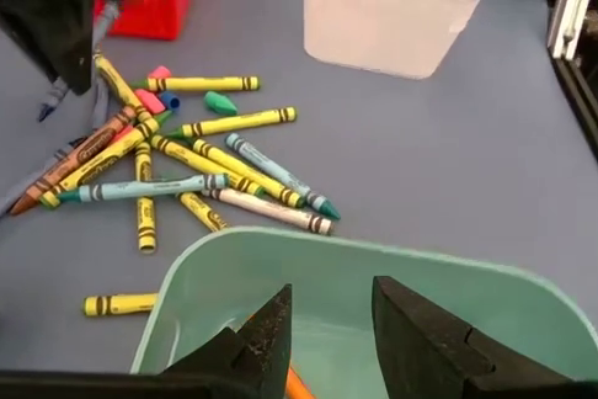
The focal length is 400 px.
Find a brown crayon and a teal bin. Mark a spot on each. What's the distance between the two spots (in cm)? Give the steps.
Brown crayon: at (97, 142), depth ~ 23.5 cm
Teal bin: at (234, 269), depth ~ 16.4 cm
Offset in the image plane ~ 11.3 cm
Depth offset = 23.5 - 16.4 = 7.1 cm
Total distance = sqrt(offset in the image plane**2 + depth offset**2) = sqrt(11.3**2 + 7.1**2) = 13.3 cm
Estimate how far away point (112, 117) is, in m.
0.27
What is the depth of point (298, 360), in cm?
18.2
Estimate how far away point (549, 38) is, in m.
0.38
